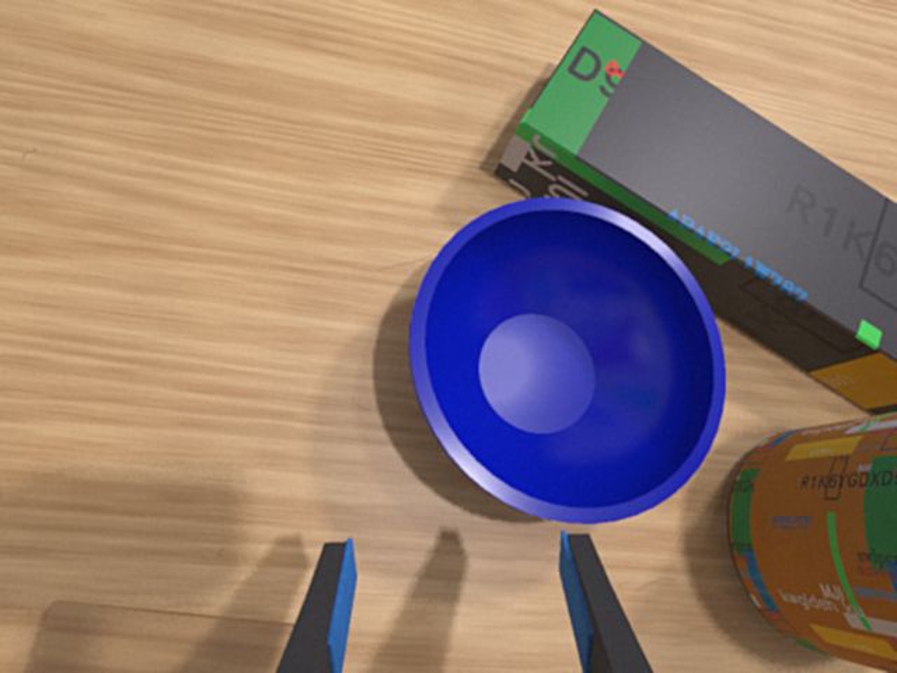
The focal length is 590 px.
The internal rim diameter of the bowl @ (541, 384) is 8.9 cm.
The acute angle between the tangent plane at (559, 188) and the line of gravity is 0°.
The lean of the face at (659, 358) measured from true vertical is 41°.
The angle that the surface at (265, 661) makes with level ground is 0°.
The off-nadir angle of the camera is 20°.
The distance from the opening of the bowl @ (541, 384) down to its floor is 3.1 cm.
